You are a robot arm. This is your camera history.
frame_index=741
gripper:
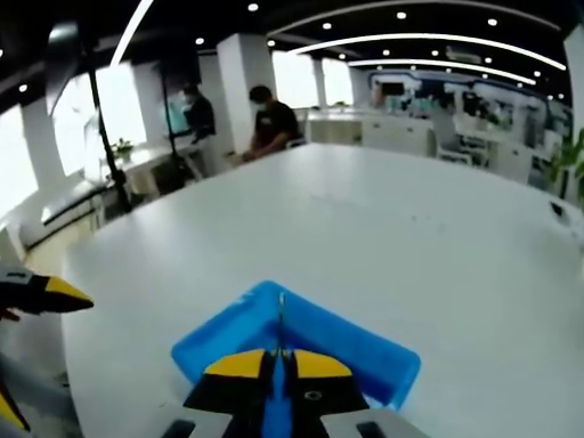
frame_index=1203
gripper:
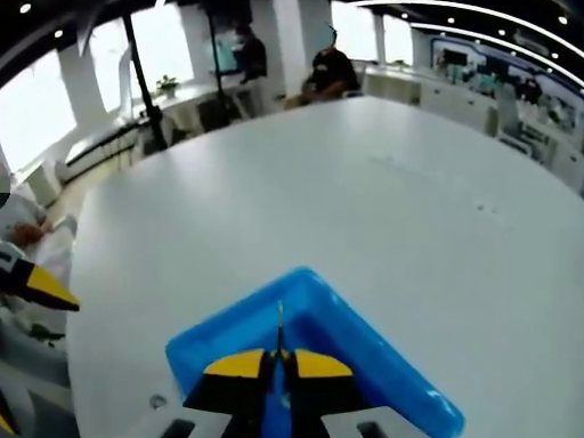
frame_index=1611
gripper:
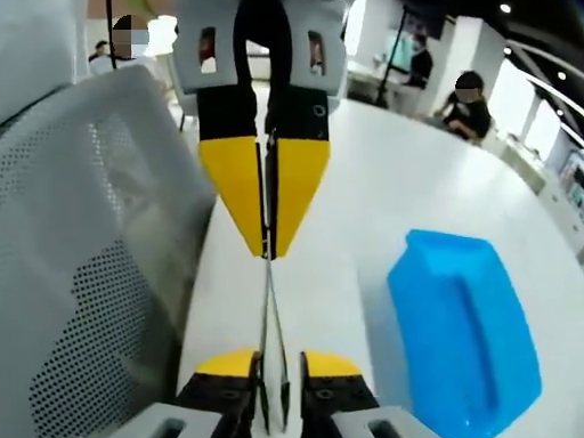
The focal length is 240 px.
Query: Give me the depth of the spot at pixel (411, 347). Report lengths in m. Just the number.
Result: 0.15
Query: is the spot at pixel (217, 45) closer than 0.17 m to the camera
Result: Yes.
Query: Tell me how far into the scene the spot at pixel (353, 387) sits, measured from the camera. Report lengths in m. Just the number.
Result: 0.07
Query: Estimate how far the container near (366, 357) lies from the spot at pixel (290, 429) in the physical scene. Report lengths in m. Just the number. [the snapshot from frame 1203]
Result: 0.08
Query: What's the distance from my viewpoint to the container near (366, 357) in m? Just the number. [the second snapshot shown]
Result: 0.14
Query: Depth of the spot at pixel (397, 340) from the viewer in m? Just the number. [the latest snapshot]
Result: 0.16
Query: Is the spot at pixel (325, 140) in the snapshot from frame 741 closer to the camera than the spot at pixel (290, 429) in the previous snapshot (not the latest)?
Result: No.
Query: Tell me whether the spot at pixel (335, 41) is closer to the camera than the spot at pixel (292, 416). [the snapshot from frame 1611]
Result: Yes.
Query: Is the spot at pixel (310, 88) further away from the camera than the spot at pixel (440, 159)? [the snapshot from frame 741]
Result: Yes.
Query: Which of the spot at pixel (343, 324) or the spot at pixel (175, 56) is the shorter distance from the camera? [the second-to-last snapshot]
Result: spot at pixel (343, 324)
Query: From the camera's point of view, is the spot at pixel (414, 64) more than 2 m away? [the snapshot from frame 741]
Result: Yes.
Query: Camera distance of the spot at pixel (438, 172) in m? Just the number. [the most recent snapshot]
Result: 0.41
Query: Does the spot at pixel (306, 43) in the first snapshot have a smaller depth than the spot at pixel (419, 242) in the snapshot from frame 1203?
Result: No.
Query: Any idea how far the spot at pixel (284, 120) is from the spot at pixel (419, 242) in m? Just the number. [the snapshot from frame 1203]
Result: 0.57
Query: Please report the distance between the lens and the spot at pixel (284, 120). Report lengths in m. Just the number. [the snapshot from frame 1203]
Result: 0.70
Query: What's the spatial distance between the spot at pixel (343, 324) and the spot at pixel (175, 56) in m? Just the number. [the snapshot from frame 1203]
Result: 4.37
